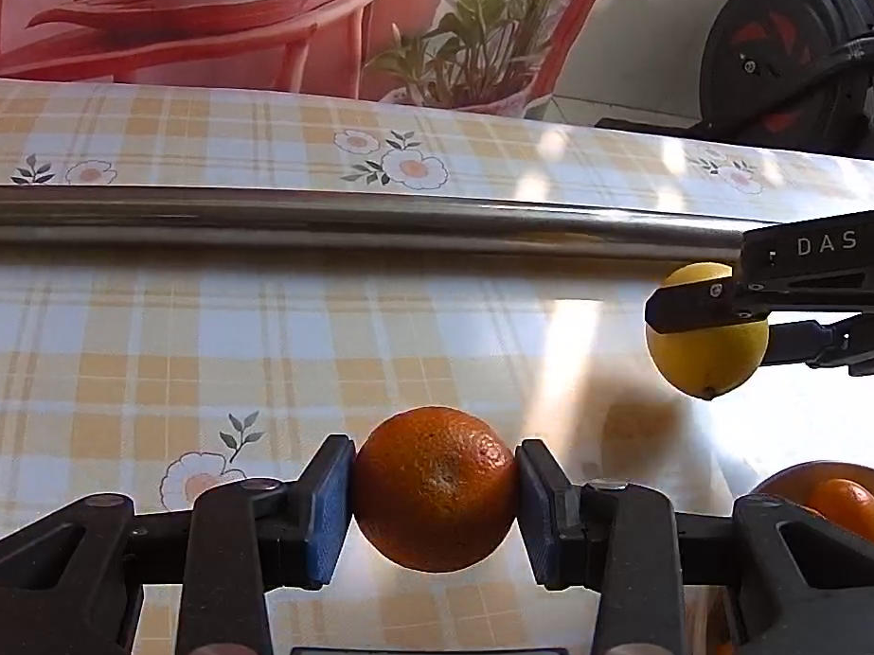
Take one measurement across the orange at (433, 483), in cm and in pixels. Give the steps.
Physical size: about 3.2 cm
Edges: (433, 406), (433, 571)
Size in the image = 571 - 406 = 165 px
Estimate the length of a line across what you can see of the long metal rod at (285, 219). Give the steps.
Physical size: about 2.5 cm
Edges: (285, 247), (286, 191)
Size in the image = sqrt((286 - 285)^2 + (247 - 191)^2) = 56 px
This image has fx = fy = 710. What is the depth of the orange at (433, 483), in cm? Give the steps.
Depth = focal length * physical size / size in the image = 710 * 3.2 / 165 = 13.8 cm
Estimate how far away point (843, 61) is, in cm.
106.4
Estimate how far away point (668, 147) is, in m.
0.513
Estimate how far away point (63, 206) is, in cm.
27.8
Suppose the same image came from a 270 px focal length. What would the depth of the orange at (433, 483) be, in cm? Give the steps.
Depth = focal length * physical size / size in the image = 270 * 3.2 / 165 = 5.2 cm
